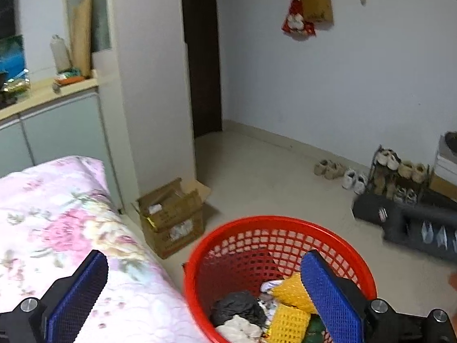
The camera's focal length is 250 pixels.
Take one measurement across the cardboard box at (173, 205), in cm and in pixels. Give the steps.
Real size ≈ 29.3 cm
Opposite edges: (163, 186), (191, 241)
Size in the image = √((191 − 163)² + (241 − 186)²) = 62 px
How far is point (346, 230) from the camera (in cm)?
117.1
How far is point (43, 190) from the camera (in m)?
0.371
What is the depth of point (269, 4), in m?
1.538
